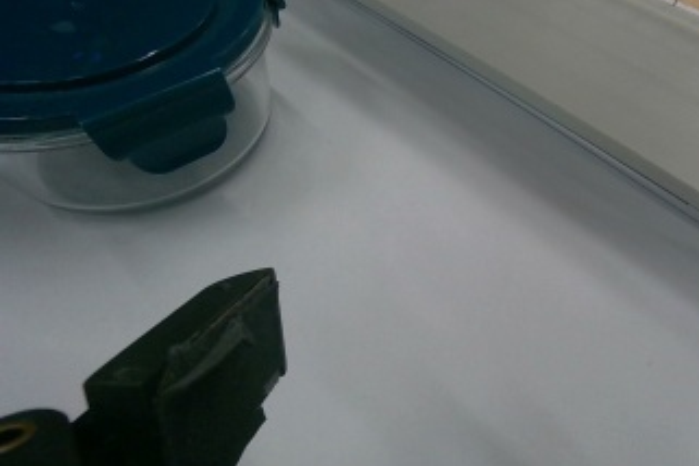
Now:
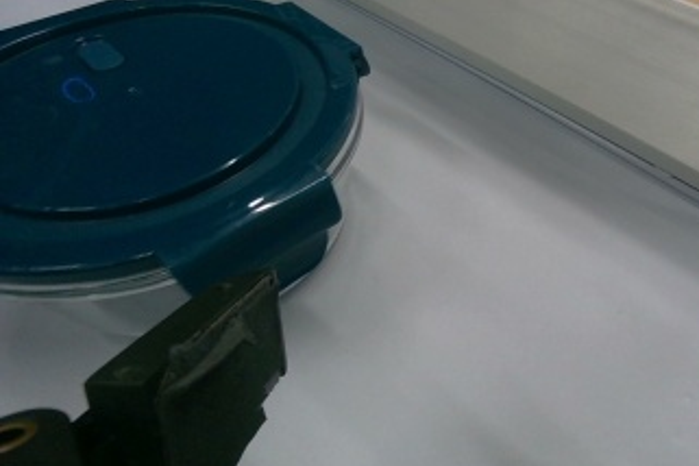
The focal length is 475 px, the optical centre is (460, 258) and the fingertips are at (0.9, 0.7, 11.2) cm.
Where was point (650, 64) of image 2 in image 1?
[685, 92]
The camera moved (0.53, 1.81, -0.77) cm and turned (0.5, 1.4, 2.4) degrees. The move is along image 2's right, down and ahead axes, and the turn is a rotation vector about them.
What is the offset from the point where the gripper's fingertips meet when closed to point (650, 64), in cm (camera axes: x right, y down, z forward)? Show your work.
Match in image 1: (685, 92)
Lens distortion: small
With the camera's turn undone = (685, 92) rotated by (-0.5, -1.4, -2.4) degrees = (663, 90)
Parallax in y = 90 - 64 = 26 px
Pixels from centre = 90 - 258 = -168 px
Depth = (focal length × move down - pixels from centre × move ahead) / parallax = (475 × 1.81 - (-168) × (-0.77)) / 26 = (859.75 - 129.36) / 26 = 730.39 / 26 = 28.1 cm
Right of the camera = (x - centre x) × depth / focal length = (650 - 460) × 28.1 / 475 = 11.2 cm
Down from the camera = (y - centre y) × depth / focal length = (64 - 258) × 28.1 / 475 = -11.5 cm
From the fingertips = (right, down, depth) - fingertips = (11.2, -11.5, 28.1) - (0.9, 0.7, 11.2) = (10.3, -12.2, 16.9) cm
Would closing now pinch that exact spot? no
